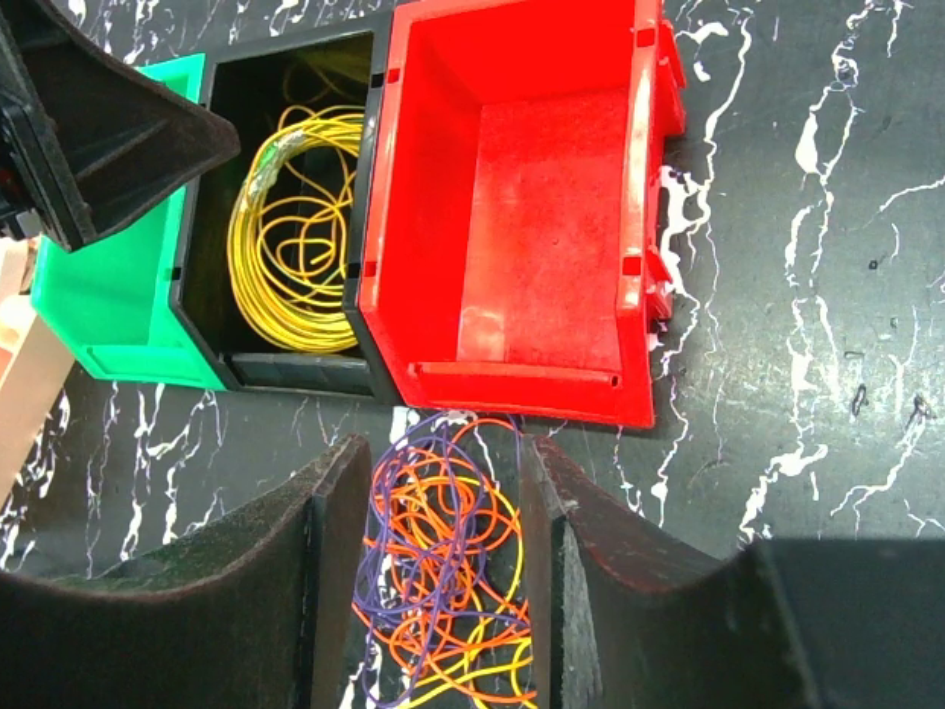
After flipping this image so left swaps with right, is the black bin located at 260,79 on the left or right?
Right.
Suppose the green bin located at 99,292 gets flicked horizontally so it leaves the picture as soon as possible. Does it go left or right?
Left.
